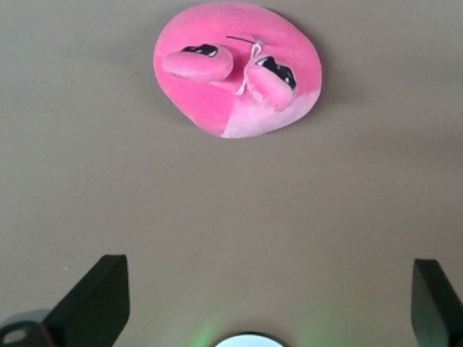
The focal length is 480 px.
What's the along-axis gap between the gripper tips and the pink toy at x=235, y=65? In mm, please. About 296 mm.
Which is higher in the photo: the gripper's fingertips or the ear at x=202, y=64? The ear at x=202, y=64.
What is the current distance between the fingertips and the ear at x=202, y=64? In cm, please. About 28.7 cm.
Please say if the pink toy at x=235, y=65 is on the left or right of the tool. Left.
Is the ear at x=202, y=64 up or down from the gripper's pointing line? Up.
